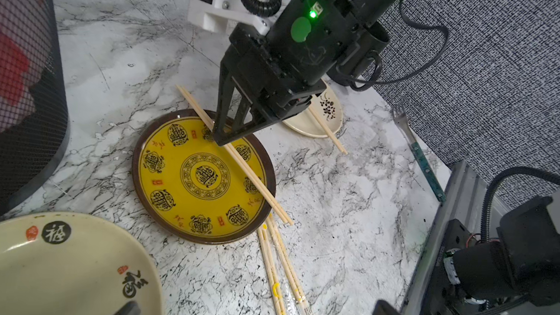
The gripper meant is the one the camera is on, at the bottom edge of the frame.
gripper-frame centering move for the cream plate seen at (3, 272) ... left 16.7 cm / down 4.4 cm
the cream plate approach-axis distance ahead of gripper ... 5.9 cm
